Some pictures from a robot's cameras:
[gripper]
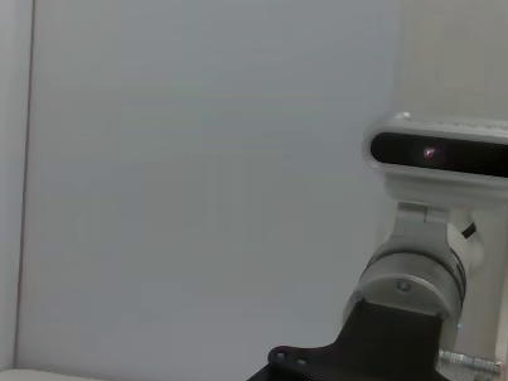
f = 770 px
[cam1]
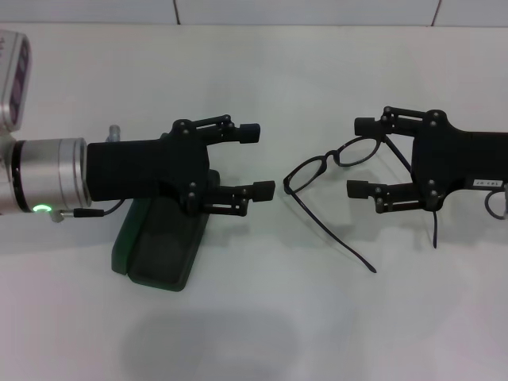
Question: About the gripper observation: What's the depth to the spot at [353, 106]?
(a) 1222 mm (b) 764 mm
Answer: (b) 764 mm

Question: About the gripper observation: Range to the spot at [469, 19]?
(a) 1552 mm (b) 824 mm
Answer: (a) 1552 mm

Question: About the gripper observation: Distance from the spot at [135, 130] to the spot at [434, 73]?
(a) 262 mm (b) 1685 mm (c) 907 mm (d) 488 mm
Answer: (c) 907 mm

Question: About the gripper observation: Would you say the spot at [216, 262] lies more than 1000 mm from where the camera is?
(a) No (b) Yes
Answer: (a) No

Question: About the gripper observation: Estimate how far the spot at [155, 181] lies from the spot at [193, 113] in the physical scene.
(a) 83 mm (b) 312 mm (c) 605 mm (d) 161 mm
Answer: (a) 83 mm

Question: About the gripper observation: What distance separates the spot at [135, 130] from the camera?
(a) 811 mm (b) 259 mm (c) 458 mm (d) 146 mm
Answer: (a) 811 mm

